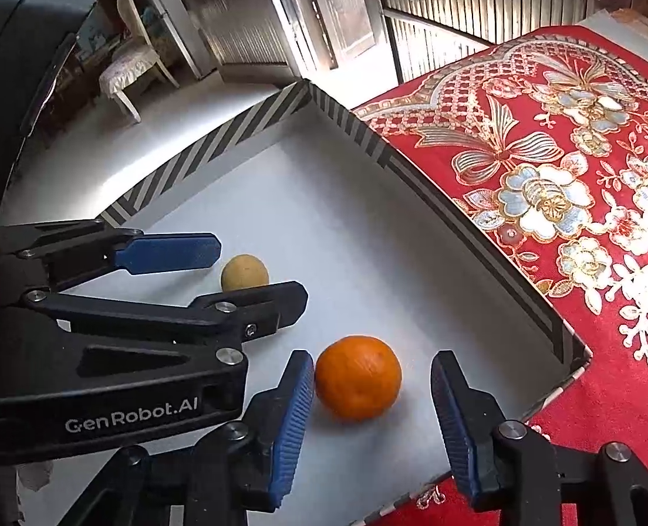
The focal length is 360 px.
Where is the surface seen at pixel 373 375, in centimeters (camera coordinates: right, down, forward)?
(1.6, 3.9, 12.0)

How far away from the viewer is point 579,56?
20.9 cm

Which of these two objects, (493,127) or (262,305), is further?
(493,127)

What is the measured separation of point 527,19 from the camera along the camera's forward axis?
0.47 metres

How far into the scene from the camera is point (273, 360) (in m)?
0.16

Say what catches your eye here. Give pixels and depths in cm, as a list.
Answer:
- orange (358, 377): 12.0 cm
- box (340, 112): 19.4 cm
- red floral tablecloth (628, 218): 13.6 cm

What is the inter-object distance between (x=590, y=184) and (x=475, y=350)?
11.5 centimetres

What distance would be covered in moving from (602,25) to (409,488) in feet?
1.42

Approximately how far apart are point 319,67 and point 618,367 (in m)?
2.03

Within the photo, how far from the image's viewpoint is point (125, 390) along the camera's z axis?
0.07 m

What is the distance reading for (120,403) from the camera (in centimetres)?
6.6

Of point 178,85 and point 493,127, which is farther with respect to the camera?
point 178,85

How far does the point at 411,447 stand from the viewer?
0.404 ft

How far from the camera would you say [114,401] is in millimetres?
65

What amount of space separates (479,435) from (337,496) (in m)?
0.08

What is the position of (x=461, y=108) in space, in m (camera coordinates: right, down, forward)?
(0.087, -0.101, 0.208)

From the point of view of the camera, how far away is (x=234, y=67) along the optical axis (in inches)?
79.13

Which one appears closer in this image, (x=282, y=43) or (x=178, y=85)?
(x=282, y=43)
